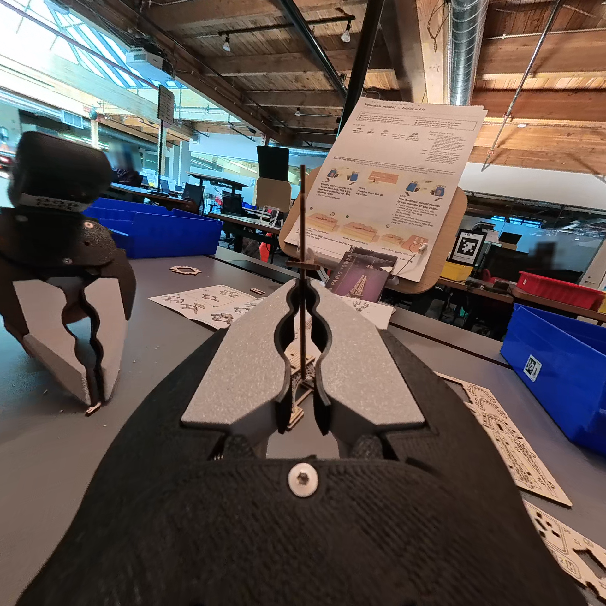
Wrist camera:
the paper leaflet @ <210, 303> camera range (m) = 0.42
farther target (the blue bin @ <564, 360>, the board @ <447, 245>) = board
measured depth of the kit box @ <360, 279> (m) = 0.44
